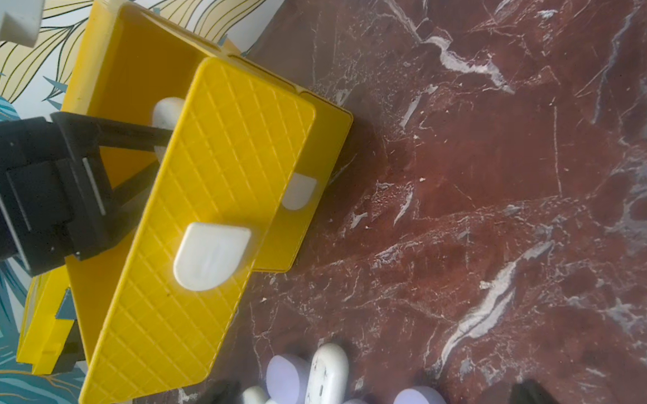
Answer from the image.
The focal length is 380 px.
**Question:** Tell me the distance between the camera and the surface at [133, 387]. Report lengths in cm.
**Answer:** Looks like 23.0 centimeters.

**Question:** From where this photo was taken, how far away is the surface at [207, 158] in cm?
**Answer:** Its depth is about 19.4 centimeters.

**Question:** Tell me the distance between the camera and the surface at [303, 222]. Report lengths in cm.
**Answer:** Roughly 43.0 centimeters from the viewpoint.

